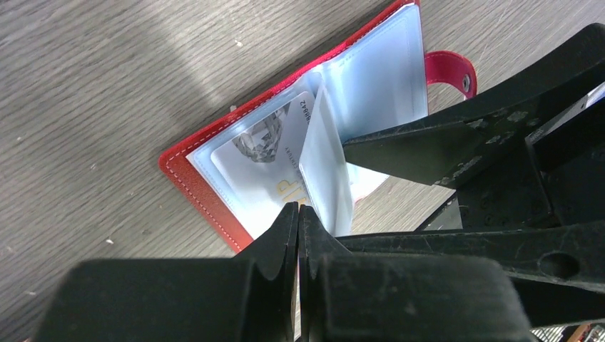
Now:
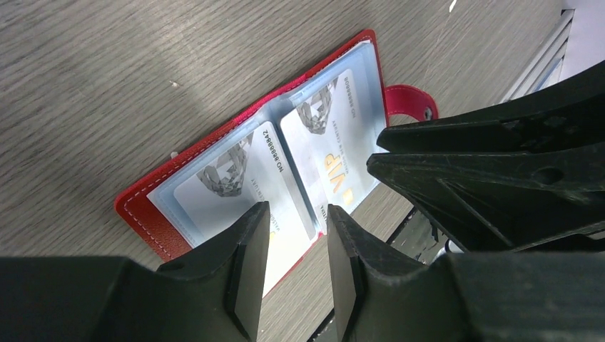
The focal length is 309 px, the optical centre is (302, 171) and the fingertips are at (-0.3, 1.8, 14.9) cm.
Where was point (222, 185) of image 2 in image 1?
[257, 151]
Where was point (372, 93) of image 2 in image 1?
[411, 62]
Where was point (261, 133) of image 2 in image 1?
[298, 103]
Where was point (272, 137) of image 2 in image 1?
[309, 107]
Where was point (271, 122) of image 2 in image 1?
[309, 92]
